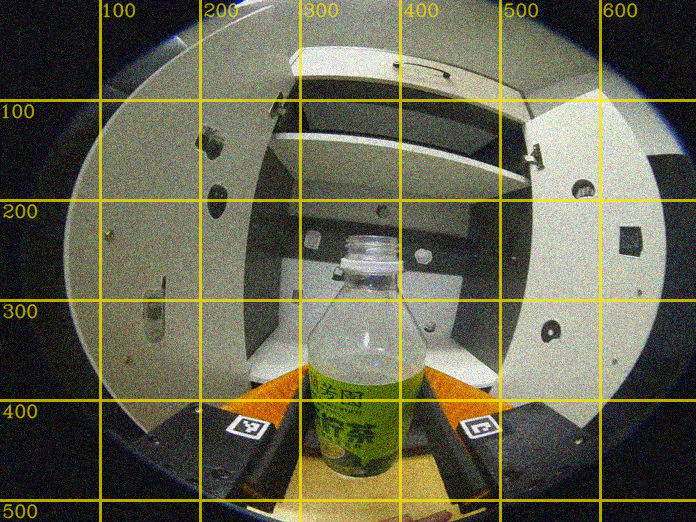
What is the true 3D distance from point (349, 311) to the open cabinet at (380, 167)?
Roughly 15.6 inches in a straight line.
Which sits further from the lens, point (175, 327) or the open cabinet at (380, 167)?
The open cabinet at (380, 167) is more distant.
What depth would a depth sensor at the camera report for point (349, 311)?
Around 4.1 inches.
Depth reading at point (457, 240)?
Approximately 22.7 inches.
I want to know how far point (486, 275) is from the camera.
Around 18.3 inches.
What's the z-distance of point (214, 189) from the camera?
Around 7.9 inches.
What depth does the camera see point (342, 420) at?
It's about 3.4 inches away.
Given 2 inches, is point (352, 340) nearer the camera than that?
No
